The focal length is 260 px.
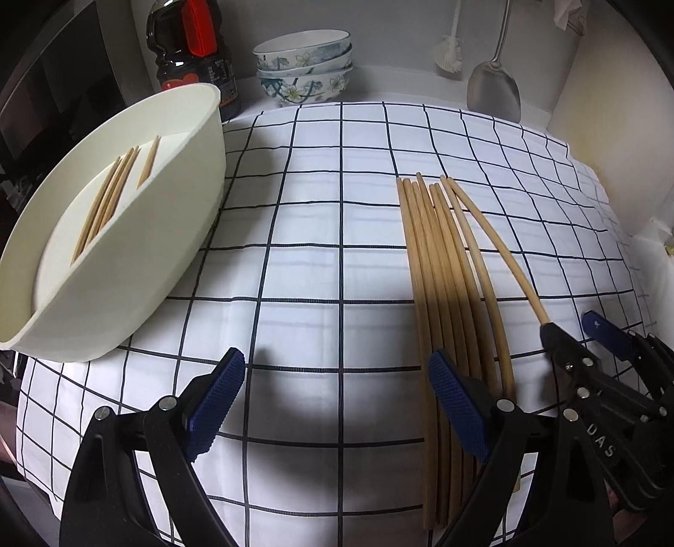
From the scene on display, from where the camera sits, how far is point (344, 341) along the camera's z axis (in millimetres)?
136

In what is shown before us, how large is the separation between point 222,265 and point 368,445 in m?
0.140

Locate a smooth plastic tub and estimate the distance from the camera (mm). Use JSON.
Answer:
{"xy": [168, 253], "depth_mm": 120}

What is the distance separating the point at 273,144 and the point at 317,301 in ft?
0.561

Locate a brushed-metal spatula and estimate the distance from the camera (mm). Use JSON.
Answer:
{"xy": [493, 90], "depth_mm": 223}

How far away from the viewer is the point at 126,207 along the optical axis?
7.8 cm

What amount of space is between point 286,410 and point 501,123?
0.372 m

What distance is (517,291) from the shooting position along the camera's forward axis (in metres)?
0.150

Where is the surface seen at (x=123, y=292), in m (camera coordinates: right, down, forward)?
(-0.108, 0.005, 0.098)

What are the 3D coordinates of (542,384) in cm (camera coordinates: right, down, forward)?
(13.2, 6.6, 11.7)

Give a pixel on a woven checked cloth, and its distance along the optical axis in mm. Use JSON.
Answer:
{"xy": [319, 219], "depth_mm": 178}

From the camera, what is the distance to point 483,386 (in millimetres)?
80

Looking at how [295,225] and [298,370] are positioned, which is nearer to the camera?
[298,370]

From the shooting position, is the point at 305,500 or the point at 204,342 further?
the point at 204,342

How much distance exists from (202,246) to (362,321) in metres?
0.125

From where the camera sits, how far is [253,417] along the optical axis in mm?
114

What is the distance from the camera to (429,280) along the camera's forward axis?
0.151 m

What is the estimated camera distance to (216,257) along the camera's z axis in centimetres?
16.3

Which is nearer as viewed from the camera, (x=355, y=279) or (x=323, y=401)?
(x=323, y=401)

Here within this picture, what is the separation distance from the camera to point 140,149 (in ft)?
0.703
